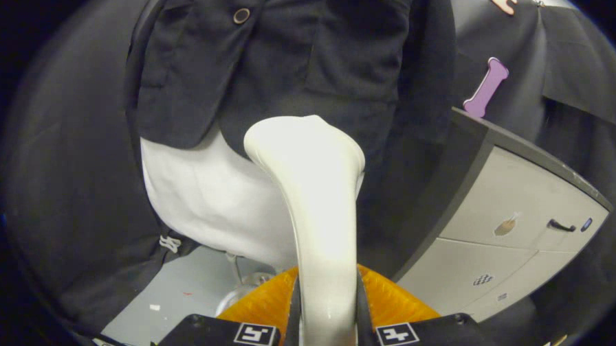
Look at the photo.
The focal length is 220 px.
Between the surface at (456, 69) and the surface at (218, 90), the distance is 77.1 cm.
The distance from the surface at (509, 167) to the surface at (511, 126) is 83.3 cm.
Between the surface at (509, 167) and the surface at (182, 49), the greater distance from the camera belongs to the surface at (182, 49).
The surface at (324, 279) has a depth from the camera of 10.7 cm.
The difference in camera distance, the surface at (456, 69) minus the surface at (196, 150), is 32.2 cm.
